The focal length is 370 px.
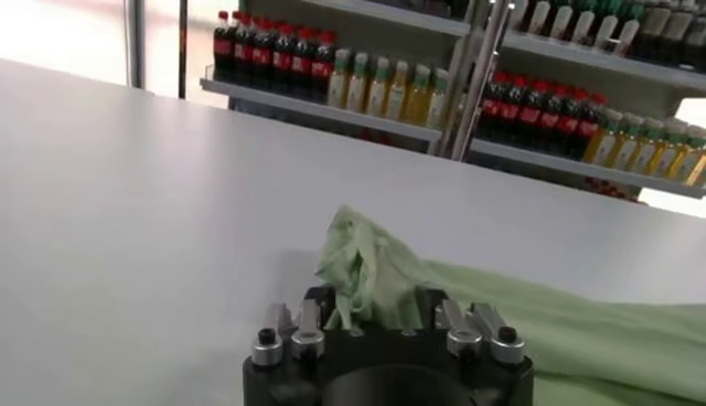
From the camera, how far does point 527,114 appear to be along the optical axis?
4.140ft

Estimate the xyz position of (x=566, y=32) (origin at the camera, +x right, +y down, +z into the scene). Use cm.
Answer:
(70.8, -58.4, 119.6)

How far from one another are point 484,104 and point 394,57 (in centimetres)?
47.8

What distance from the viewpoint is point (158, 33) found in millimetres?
1868

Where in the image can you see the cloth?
(357, 264)

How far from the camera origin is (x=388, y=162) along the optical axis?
1.769ft

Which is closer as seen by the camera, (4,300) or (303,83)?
(4,300)

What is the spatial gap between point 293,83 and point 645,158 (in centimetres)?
127.6

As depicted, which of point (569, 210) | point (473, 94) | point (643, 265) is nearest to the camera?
point (643, 265)

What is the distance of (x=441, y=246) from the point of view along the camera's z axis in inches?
12.91

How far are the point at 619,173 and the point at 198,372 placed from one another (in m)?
1.519

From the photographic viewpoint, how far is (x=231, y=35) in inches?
49.09

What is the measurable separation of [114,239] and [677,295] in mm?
474

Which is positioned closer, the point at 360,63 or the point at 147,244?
the point at 147,244

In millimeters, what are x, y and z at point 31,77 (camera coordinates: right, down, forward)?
(-495, -201, 555)

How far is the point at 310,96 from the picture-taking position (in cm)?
130.0

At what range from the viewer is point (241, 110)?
1594 millimetres

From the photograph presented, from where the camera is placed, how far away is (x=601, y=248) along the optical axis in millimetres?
399
